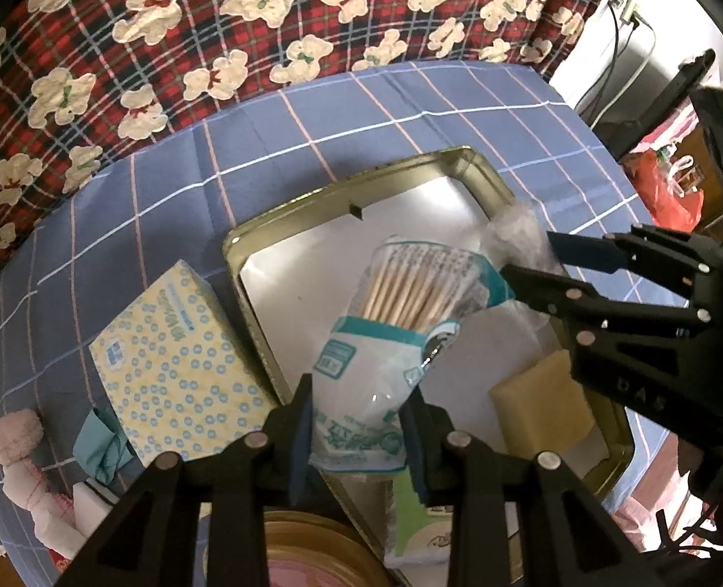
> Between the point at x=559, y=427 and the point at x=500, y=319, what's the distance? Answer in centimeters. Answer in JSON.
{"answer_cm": 9.1}
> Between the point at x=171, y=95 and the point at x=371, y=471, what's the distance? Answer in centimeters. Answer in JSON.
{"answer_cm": 35.3}
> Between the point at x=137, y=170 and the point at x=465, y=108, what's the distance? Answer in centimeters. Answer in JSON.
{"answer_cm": 37.1}
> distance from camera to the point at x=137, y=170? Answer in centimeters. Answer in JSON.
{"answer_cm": 23.1}
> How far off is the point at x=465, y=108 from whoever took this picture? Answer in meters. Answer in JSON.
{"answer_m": 0.295}
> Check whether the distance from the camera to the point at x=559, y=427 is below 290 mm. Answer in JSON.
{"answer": true}
